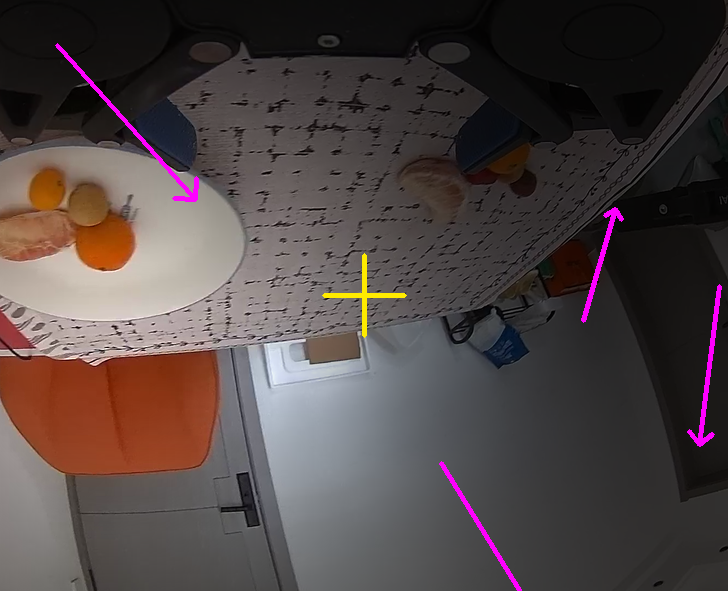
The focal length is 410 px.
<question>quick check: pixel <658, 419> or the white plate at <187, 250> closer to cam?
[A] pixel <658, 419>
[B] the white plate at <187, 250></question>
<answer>B</answer>
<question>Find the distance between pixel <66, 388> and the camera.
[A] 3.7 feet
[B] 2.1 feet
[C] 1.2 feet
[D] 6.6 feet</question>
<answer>B</answer>
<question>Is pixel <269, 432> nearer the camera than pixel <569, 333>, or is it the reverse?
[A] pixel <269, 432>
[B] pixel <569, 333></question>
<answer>A</answer>
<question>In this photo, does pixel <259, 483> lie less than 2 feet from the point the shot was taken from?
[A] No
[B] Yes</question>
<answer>A</answer>
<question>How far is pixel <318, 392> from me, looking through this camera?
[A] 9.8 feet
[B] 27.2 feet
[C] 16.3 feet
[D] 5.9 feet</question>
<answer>D</answer>
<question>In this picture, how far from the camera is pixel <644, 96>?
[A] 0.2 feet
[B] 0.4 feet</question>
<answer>A</answer>
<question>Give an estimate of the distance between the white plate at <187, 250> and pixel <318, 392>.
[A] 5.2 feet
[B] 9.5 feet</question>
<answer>A</answer>
